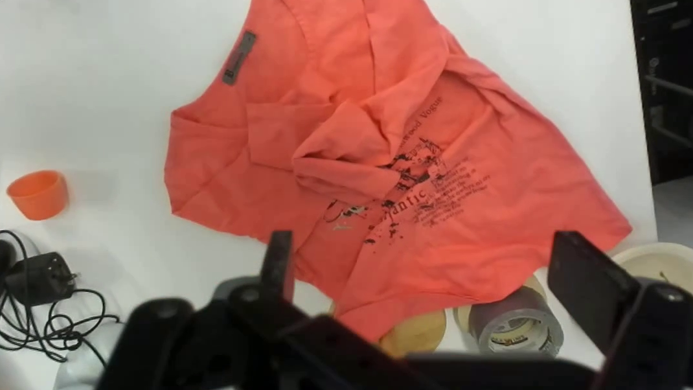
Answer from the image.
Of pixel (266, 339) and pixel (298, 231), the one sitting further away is pixel (298, 231).
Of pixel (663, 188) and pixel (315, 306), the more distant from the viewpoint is pixel (663, 188).
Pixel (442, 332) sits 669 millimetres from the camera.
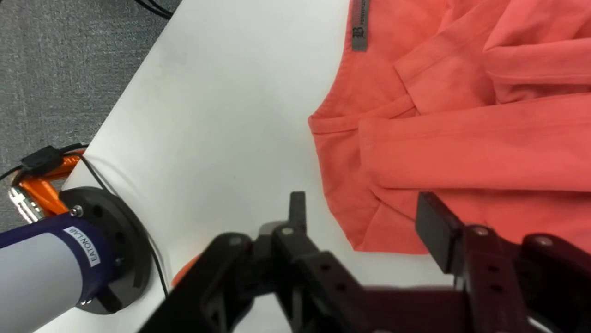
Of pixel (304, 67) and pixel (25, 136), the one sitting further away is pixel (25, 136).
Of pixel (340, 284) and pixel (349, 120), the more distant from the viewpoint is pixel (349, 120).
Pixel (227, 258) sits 107 millimetres from the camera.
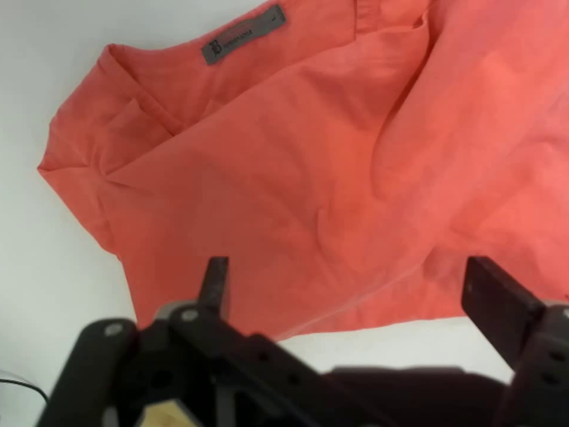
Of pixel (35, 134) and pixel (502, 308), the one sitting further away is pixel (35, 134).
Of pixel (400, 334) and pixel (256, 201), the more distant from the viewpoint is pixel (400, 334).
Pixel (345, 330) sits 366 millimetres from the camera.
